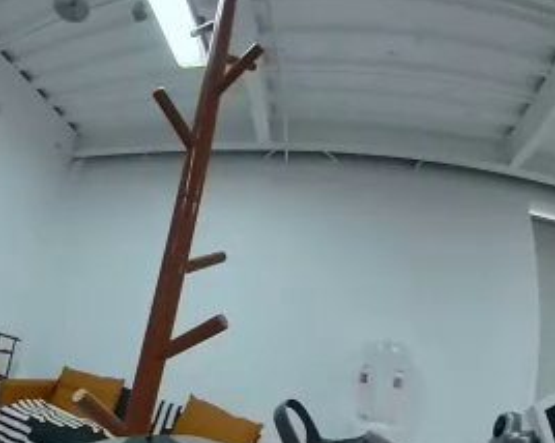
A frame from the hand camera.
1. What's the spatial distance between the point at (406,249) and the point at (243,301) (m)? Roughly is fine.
Approximately 1.19 m.
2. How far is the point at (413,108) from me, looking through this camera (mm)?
It's roughly 2336 mm from the lens.
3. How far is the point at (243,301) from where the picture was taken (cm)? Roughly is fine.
Roughly 214 cm.
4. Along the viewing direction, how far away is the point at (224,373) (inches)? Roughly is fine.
Looks like 75 in.
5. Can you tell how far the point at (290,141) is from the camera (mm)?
I'd estimate 2514 mm.
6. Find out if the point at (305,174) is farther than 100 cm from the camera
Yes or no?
Yes
